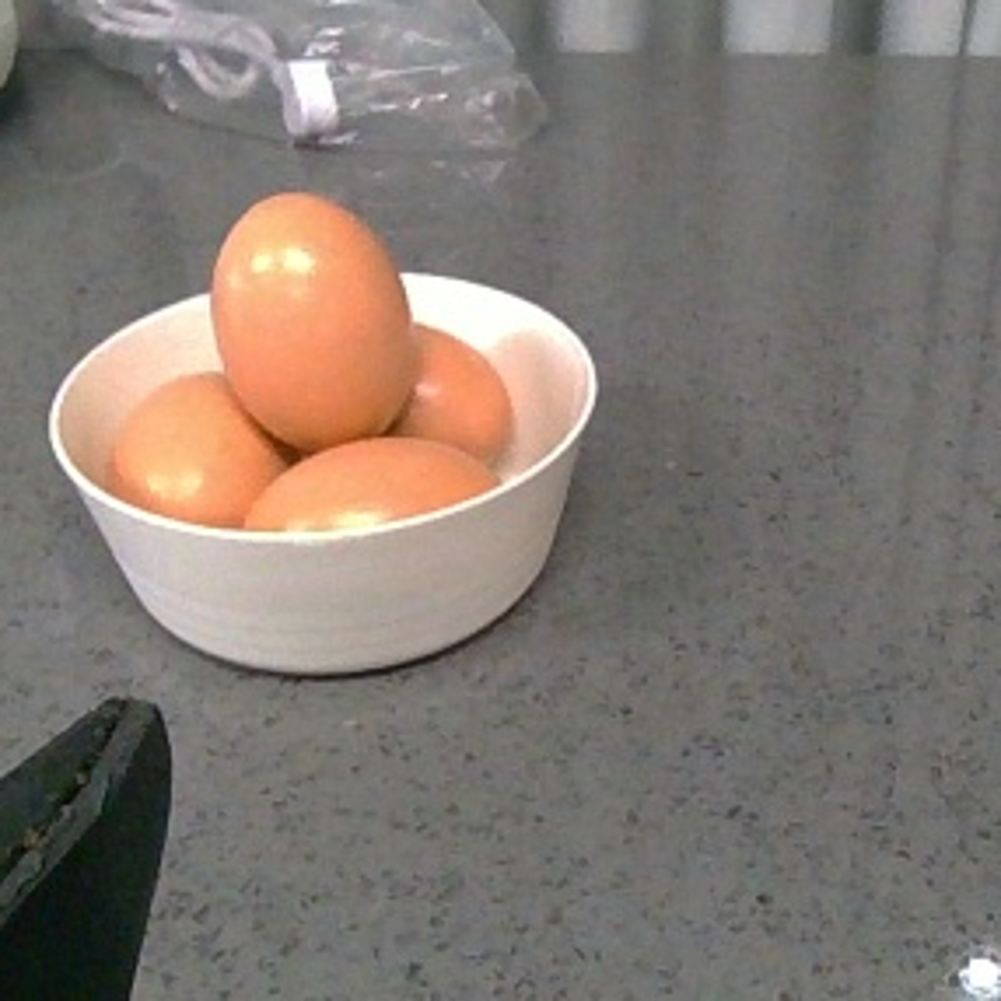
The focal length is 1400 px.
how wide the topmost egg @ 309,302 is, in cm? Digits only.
4.0
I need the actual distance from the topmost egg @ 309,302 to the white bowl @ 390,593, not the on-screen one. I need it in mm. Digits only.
63
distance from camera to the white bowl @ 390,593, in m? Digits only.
0.277
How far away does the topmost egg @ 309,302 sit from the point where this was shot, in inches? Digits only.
11.4
